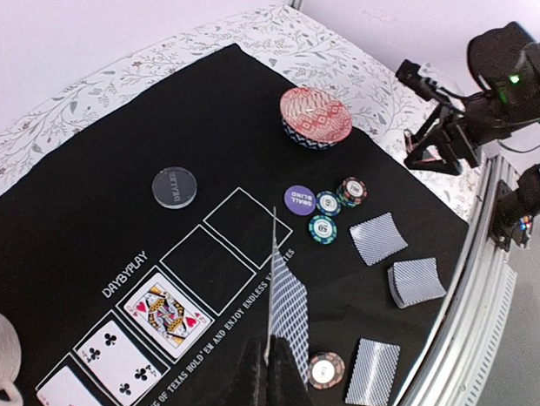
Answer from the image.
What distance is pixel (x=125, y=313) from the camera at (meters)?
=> 0.297m
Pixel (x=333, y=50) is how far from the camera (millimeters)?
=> 645mm
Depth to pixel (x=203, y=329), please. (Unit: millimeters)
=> 309mm
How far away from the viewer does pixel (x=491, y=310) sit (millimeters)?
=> 403mm
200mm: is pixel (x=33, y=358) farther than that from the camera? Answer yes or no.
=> yes
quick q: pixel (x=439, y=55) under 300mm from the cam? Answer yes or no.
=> no
